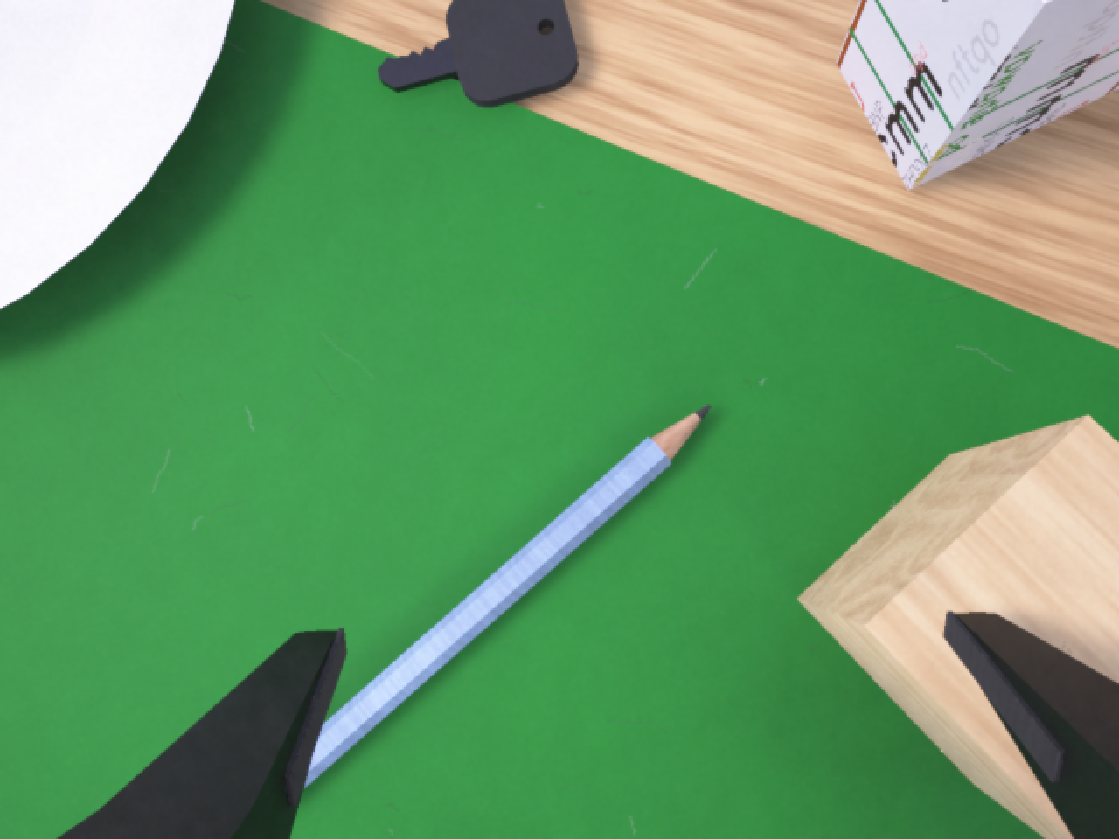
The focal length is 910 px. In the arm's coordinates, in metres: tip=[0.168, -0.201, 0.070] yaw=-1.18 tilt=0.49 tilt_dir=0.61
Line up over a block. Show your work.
Block: at (992, 556)
Going straight down, the gripper lands at: (648, 598)
Offset right in the picture ≈ 0.048 m
Offset up in the picture ≈ 0.009 m
Picture right, in the arm's axes = (cos(yaw), sin(yaw)) = (cos(-1.18), sin(-1.18)) = (0.381, -0.925)
Picture up, in the arm's axes = (-sin(yaw), cos(yaw)) = (0.925, 0.381)
Move = offset right * picture right + offset up * picture up = 0.048 * (0.381, -0.925) + 0.009 * (0.925, 0.381) = (0.027, -0.041) m
Target = tip + move = (0.168, -0.201) + (0.027, -0.041) = (0.195, -0.242) m
Distance to move = sqrt(0.027^2 + (-0.041)^2) = 0.049 m
Lined up already (within 0.02 m)? 0.049 >= 0.02, so no
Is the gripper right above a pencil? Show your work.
Pencil: at (499, 593)
Going straight down, the gripper lands at: (648, 598)
Offset right in the picture ≈ -0.032 m
Offset up in the picture ≈ 0.002 m
Picture right, in the arm's axes = (cos(yaw), sin(yaw)) = (cos(-1.18), sin(-1.18)) = (0.381, -0.925)
Picture up, in the arm's axes = (-sin(yaw), cos(yaw)) = (0.925, 0.381)
Move = offset right * picture right + offset up * picture up = -0.032 * (0.381, -0.925) + 0.002 * (0.925, 0.381) = (-0.010, 0.030) m
Target = tip + move = (0.168, -0.201) + (-0.010, 0.030) = (0.158, -0.171) m
Distance to move = sqrt((-0.010)^2 + 0.030^2) = 0.032 m
Lined up (within 0.02 m)? 0.032 >= 0.02, so no
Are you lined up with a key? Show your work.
Key: at (493, 53)
Going straight down, the gripper lands at: (648, 598)
Offset right in the picture ≈ -0.031 m
Offset up in the picture ≈ 0.124 m
Picture right, in the arm's axes = (cos(yaw), sin(yaw)) = (cos(-1.18), sin(-1.18)) = (0.381, -0.925)
Picture up, in the arm's axes = (-sin(yaw), cos(yaw)) = (0.925, 0.381)
Move = offset right * picture right + offset up * picture up = -0.031 * (0.381, -0.925) + 0.124 * (0.925, 0.381) = (0.103, 0.076) m
Target = tip + move = (0.168, -0.201) + (0.103, 0.076) = (0.271, -0.125) m
Distance to move = sqrt(0.103^2 + 0.076^2) = 0.128 m
Lined up (within 0.02 m)? 0.128 >= 0.02, so no
